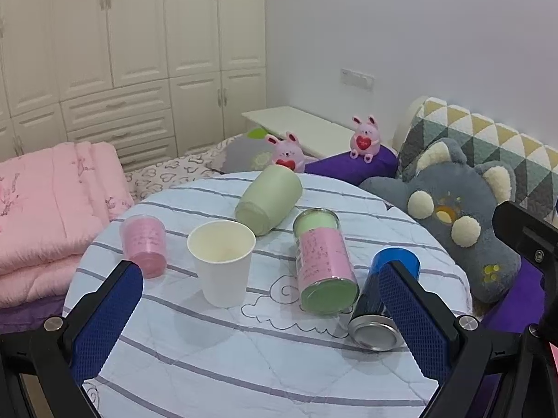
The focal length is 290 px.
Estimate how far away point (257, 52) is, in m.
2.078
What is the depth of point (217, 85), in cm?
203.5
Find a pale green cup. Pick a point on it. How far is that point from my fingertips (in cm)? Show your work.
Where the fingertips would meet: pixel (258, 254), depth ≈ 13.1 cm
Pale green cup: pixel (270, 200), depth ≈ 41.6 cm
Forward = object depth - fingertip depth = 41.6 - 13.1 = 28.5 cm
Right of the fingertips ≈ 1.7 cm
Down from the fingertips ≈ -0.6 cm
Total distance = √(forward² + right² + down²) = √(28.5² + 1.7² + (-0.6)²) = 28.6 cm
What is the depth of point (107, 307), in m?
0.078
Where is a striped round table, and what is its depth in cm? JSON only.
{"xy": [247, 385], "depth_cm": 22.1}
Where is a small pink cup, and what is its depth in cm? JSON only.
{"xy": [145, 244], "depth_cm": 33.4}
